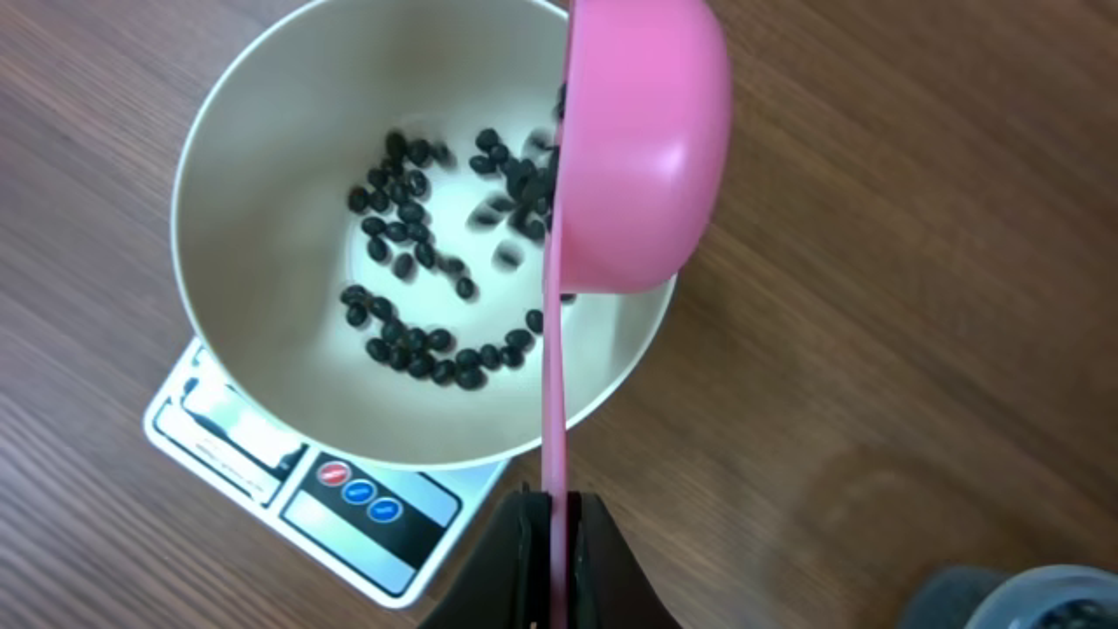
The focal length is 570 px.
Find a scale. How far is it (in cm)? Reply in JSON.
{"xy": [374, 518], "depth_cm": 25.5}
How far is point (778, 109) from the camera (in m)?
0.30
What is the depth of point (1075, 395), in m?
0.29
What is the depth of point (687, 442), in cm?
28.2
